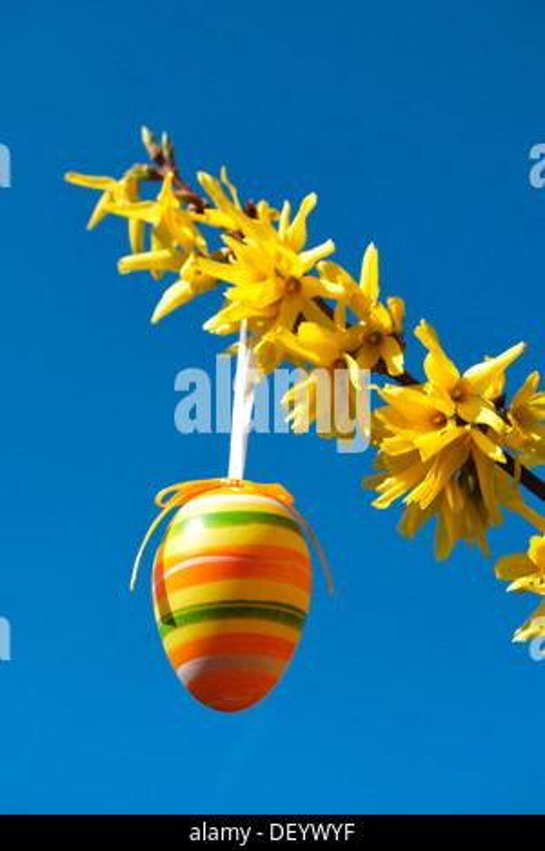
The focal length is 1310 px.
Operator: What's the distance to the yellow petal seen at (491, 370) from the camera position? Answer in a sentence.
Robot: Relative to the camera, the yellow petal seen at (491, 370) sits at a depth of 31.4cm.
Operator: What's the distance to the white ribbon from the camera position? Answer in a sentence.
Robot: Relative to the camera, the white ribbon sits at a depth of 36.4cm.
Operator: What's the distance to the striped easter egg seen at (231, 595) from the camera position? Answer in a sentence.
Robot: Relative to the camera, the striped easter egg seen at (231, 595) sits at a depth of 37.2cm.
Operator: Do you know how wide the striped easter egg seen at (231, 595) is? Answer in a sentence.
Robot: The width of the striped easter egg seen at (231, 595) is 4.5cm.
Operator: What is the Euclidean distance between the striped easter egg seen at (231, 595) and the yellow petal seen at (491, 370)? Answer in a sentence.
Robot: The distance of the striped easter egg seen at (231, 595) from the yellow petal seen at (491, 370) is about 10.6cm.
